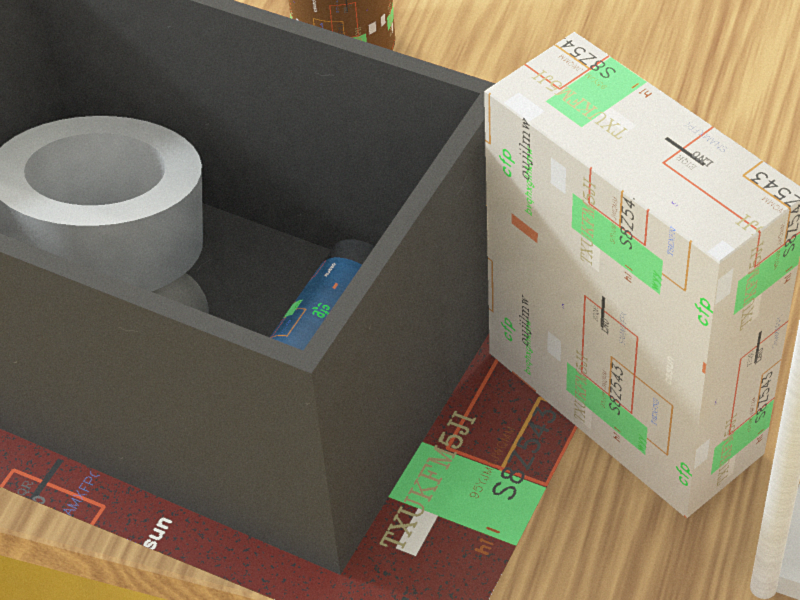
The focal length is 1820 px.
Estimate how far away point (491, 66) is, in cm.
117.2
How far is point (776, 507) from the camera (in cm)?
85.2
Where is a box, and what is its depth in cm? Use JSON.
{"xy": [637, 268], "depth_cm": 84.6}
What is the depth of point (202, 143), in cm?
105.8
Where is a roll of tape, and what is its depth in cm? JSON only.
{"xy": [104, 175], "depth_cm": 103.7}
